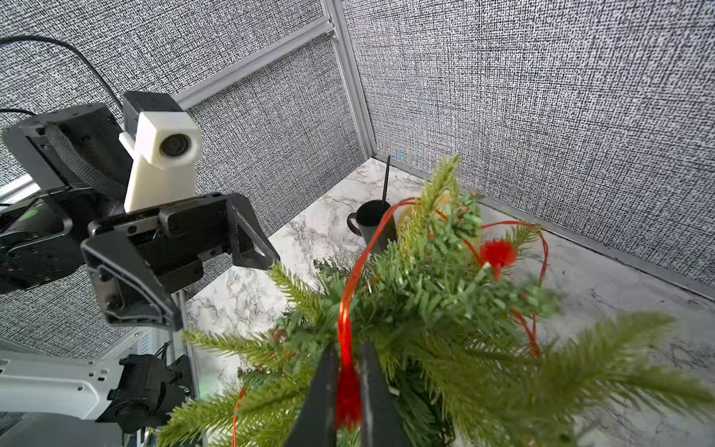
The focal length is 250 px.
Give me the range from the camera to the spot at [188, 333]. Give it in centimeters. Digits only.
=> 16.3
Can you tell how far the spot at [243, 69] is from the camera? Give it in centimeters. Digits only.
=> 60.3
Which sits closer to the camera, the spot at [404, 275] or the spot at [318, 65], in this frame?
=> spot at [404, 275]
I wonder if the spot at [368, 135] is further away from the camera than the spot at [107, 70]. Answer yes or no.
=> Yes
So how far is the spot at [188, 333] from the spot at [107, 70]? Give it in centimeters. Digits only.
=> 59.0
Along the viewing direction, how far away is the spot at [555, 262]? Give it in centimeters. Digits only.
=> 46.5
